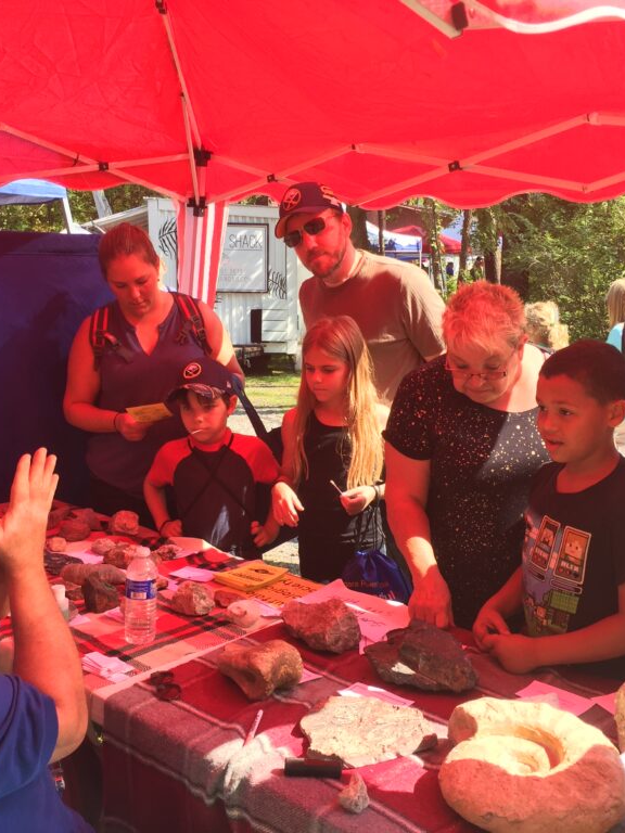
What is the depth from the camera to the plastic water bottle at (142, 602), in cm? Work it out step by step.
Edge pixels: (141, 545), (139, 645)
Actual span across the view ≈ 30.7 cm
Apparent span = √((141 - 139)² + (645 - 545)²) = 100 px
Focal length ≈ 770 px
Depth = focal length · actual span / apparent span = 770 · 30.7 / 100 = 236.4 cm
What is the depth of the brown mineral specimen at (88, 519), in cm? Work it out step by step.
Edge pixels: (68, 516), (104, 525)
Actual span across the view ≈ 17.7 cm
Apparent span = √((104 - 68)² + (525 - 516)²) = 37 px
Depth = focal length · actual span / apparent span = 770 · 17.7 / 37 = 368.4 cm
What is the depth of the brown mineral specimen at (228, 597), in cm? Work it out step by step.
Edge pixels: (214, 595), (245, 598)
Actual span across the view ≈ 10.8 cm
Apparent span = √((245 - 214)² + (598 - 595)²) = 31 px
Depth = focal length · actual span / apparent span = 770 · 10.8 / 31 = 268.3 cm
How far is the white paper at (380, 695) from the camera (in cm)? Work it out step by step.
Edge pixels: (339, 690), (413, 702)
Actual span across the view ≈ 19.2 cm
Apparent span = √((413 - 339)² + (702 - 690)²) = 75 px
Depth = focal length · actual span / apparent span = 770 · 19.2 / 75 = 197.1 cm
